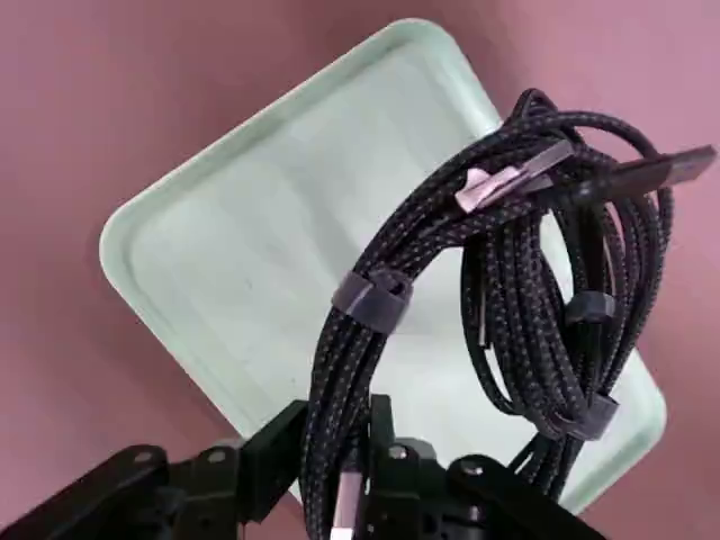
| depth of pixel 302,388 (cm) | 30.5 |
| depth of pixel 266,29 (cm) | 27.8 |
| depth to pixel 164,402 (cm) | 28.6 |
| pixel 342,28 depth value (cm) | 28.8 |
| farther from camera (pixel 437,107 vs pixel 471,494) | pixel 437,107 |
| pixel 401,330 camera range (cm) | 31.5 |
